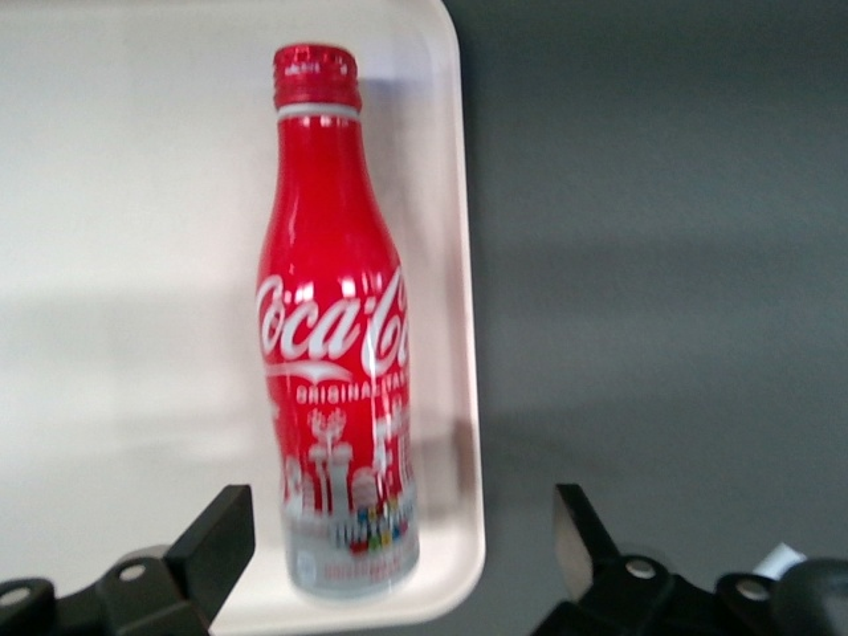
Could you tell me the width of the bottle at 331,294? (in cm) 4.9 centimeters
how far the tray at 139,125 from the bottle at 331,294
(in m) 0.111 meters
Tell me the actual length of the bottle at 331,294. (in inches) 7.3 inches
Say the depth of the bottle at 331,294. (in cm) 16.0 centimeters
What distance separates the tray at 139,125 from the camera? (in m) 0.195 meters
